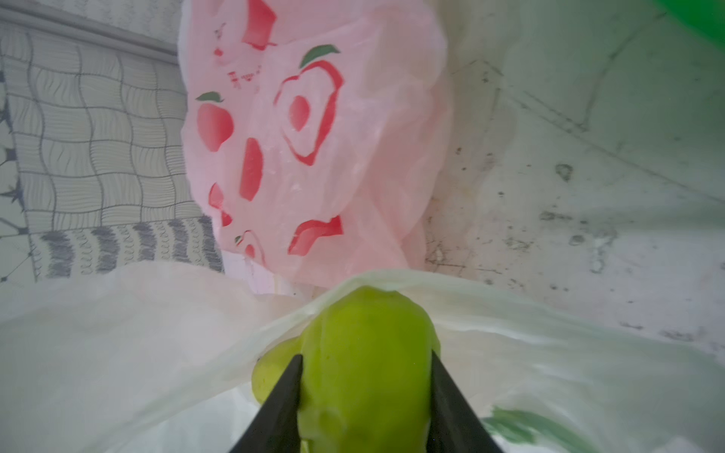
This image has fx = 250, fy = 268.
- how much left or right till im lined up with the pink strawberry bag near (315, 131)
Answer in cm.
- 3.1 centimeters left
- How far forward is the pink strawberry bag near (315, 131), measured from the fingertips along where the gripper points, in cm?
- 11.7 centimeters
